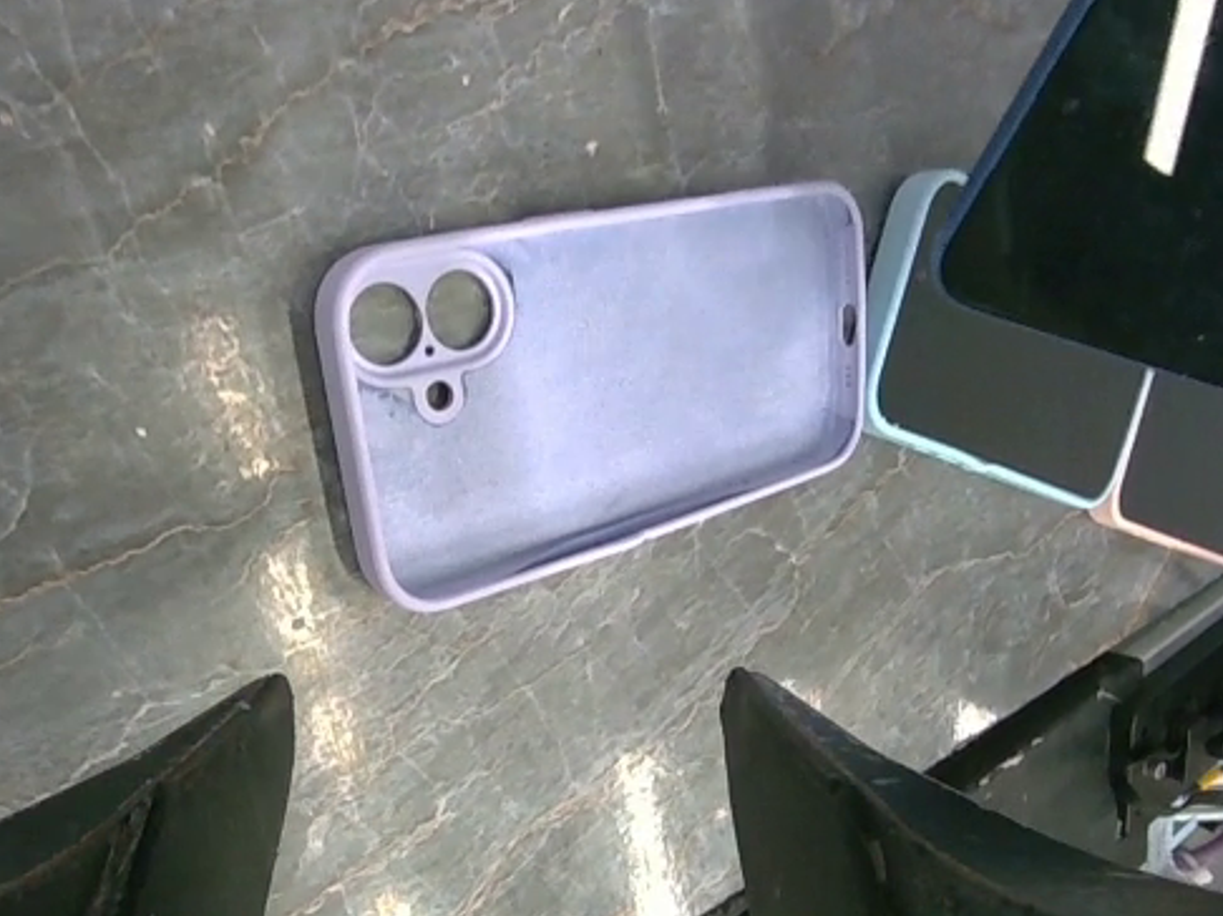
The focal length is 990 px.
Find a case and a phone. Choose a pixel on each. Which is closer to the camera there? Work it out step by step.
Case: pixel (663, 373), depth ≈ 24.4 cm
Phone: pixel (1133, 217), depth ≈ 17.9 cm
Compare the depths: 17.9 < 24.4
Closer to the camera: phone
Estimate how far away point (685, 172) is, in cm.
23.7
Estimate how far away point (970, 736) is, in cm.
36.4
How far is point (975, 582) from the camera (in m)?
0.34
